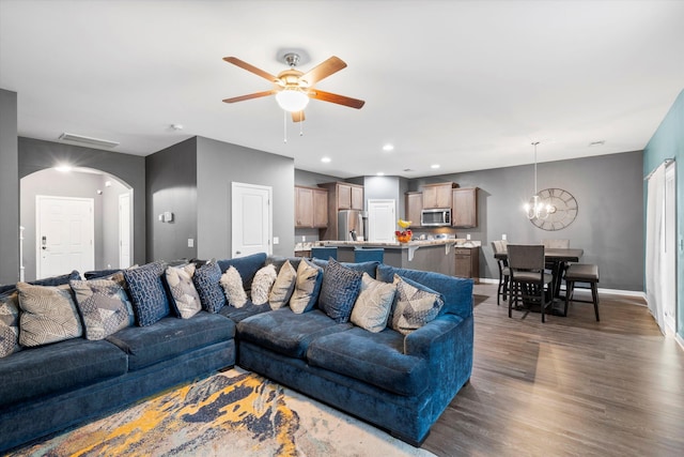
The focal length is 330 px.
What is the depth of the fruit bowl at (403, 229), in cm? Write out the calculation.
Edge pixels: (403, 219), (403, 243)
Physical span ~ 35.1 cm
Apparent span = 243 - 219 = 24 px
Depth = focal length * physical span / apparent span = 330 * 35.1 / 24 = 482.6 cm
